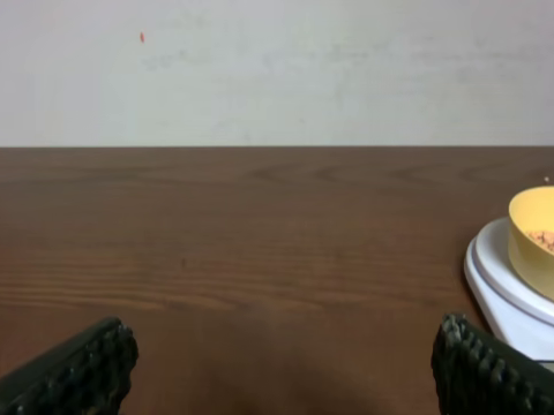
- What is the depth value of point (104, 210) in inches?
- roughly 18.0 inches
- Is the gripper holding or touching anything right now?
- No, its fingers are open and nothing is between them.
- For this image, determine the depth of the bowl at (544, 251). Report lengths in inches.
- roughly 9.9 inches
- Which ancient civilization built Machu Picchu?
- Machu Picchu was built by the Inca.
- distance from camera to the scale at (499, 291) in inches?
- roughly 11.4 inches
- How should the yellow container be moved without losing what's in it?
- Keep it upright and move slowly.
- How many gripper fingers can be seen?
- Two.
